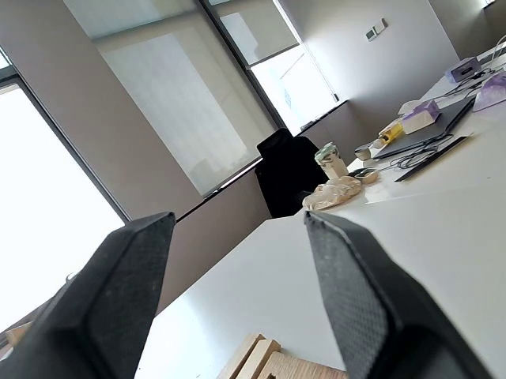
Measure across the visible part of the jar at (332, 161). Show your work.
Actual size ≈ 6.8 cm
Edge pixels: (322, 167), (340, 158)
Size in the image = √((340 - 322)² + (167 - 158)²) = 20 px
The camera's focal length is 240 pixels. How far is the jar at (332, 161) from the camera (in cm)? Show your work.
Distance = focal length · actual size / size in the image = 240 · 6.8 / 20 = 81.6 cm
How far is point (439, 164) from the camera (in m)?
0.596
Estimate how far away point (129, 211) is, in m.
1.346
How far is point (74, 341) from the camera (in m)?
0.052
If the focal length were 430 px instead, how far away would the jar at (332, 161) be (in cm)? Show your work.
Distance = focal length · actual size / size in the image = 430 · 6.8 / 20 = 146.2 cm
